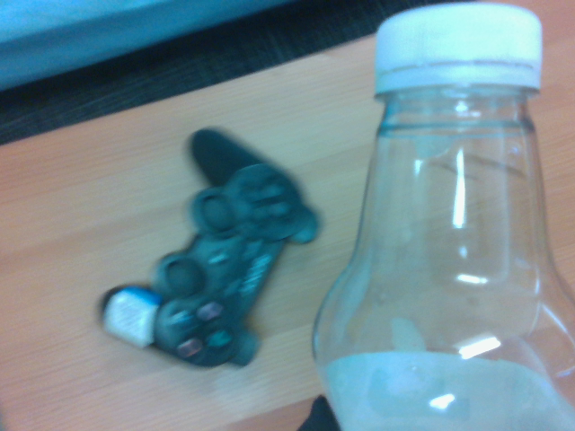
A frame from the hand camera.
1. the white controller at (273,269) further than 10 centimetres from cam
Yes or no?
I don't see the white controller anywhere in the frame.
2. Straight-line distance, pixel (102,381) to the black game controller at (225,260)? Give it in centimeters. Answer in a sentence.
The actual distance between pixel (102,381) and the black game controller at (225,260) is close to 10.9 centimetres.
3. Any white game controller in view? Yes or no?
No.
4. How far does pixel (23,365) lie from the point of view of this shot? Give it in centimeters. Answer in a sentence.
The range from the camera to pixel (23,365) is 33.1 centimetres.
